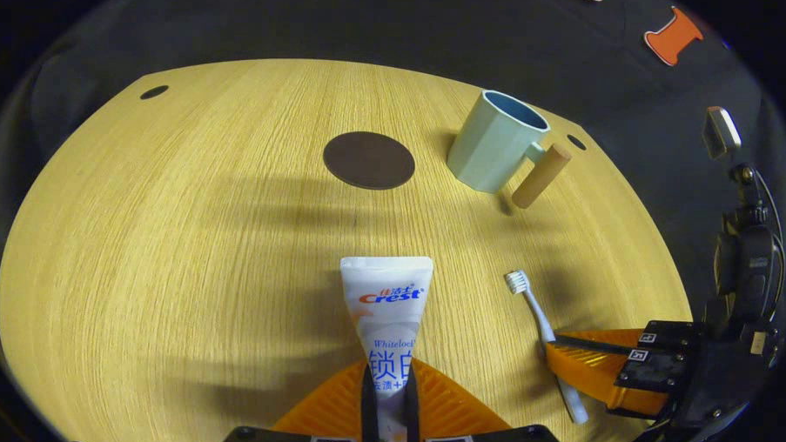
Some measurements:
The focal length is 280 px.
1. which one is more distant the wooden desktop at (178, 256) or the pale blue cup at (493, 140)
pale blue cup
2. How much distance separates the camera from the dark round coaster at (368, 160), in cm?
26.4
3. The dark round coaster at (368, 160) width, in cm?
9.3
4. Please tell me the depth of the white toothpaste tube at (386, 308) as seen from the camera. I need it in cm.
12.8
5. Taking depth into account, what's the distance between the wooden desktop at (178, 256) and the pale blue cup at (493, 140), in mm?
292
